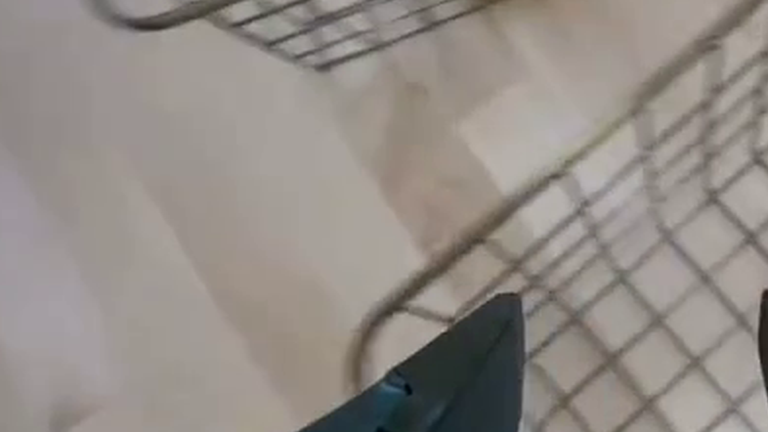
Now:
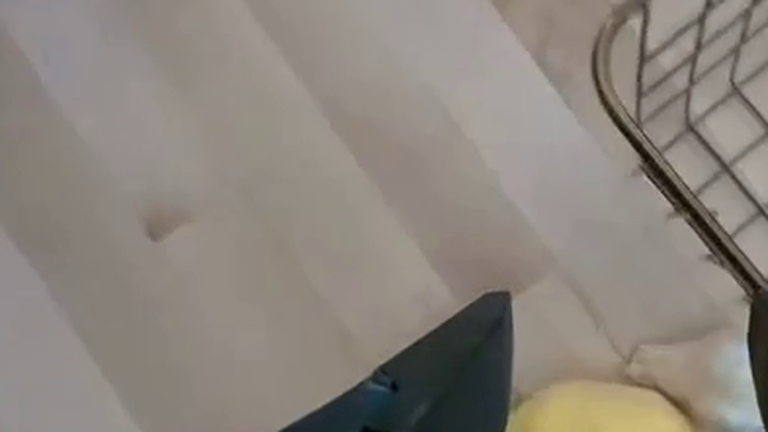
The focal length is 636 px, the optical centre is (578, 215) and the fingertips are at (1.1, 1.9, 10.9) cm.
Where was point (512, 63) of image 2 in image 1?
[399, 251]
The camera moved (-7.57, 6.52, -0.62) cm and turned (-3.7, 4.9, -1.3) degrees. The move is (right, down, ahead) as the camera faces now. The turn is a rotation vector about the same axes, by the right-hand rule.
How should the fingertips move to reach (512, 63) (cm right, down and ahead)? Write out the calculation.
Same point in image 1: (399, 251)
Lens distortion: small
Corrected for the turn = (399, 251) rotated by (3.7, -4.9, 1.3) degrees = (339, 206)
Shift in x = 339 - 512 = -173 px
Pixels from centre = 339 - 578 = -239 px
Depth = (focal length * move right - pixels from centre * move ahead) / shift = (636 * (-7.57) - (-239) * (-0.62)) / (-173) = (-4814.52 - 148.18) / (-173) = -4962.7 / (-173) = 28.7 cm
Right of the camera = (x - centre x) * depth / focal length = (512 - 578) * 28.7 / 636 = -3.0 cm
Down from the camera = (y - centre y) * depth / focal length = (63 - 215) * 28.7 / 636 = -6.9 cm
From the fingertips = (right, down, depth) - fingertips = (-3.0, -6.9, 28.7) - (1.1, 1.9, 10.9) = (-4.1, -8.8, 17.8) cm
Between the fingers? no
